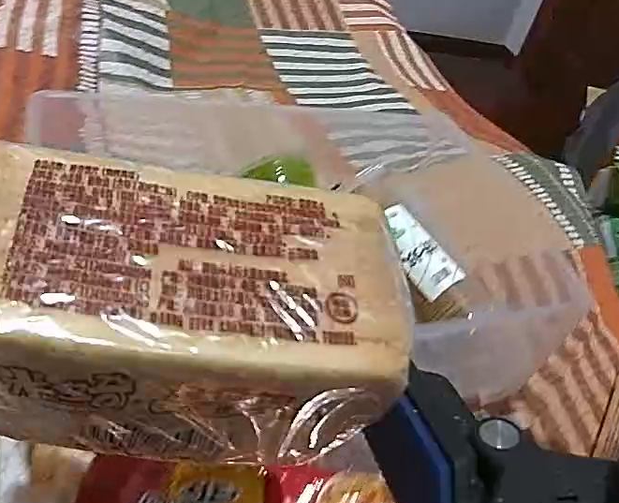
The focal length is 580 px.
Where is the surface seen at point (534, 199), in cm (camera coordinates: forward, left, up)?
(43.9, -18.3, 3.5)

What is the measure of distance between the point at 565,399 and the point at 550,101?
215.7cm

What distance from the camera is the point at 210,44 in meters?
0.580

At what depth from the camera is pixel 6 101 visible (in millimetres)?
390

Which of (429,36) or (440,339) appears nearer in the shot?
(440,339)

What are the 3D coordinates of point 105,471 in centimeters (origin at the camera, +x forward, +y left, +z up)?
(16.6, 6.0, -7.2)

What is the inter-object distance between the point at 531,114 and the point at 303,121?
82.20 inches

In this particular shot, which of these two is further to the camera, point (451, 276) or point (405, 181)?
point (405, 181)

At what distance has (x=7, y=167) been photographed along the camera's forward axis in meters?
0.082

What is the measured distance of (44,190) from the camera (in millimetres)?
82

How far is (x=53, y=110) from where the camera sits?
0.832ft

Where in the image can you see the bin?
[502,308]

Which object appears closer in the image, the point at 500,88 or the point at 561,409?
the point at 561,409

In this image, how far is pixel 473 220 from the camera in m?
0.404

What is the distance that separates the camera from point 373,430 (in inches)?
4.16

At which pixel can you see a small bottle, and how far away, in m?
[427, 257], 0.307 m

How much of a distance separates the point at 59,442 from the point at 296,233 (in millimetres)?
56

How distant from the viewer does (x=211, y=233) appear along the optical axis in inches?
3.45

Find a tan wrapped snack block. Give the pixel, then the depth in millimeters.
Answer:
[174,280], 81 millimeters

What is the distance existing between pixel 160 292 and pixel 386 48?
66.2 centimetres

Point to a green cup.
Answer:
[282, 172]
